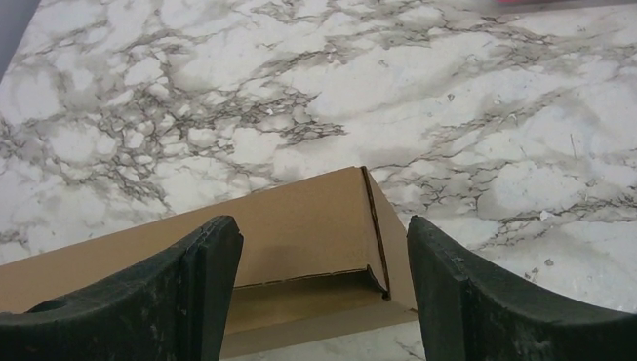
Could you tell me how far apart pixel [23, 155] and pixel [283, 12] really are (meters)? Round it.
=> 0.38 meters
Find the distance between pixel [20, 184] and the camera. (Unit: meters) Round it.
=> 0.54 meters
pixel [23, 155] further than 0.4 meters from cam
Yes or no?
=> Yes
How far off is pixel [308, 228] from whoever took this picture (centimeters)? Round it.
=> 18 centimeters
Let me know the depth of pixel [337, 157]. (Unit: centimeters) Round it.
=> 40 centimeters
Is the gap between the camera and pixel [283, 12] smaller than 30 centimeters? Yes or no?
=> No
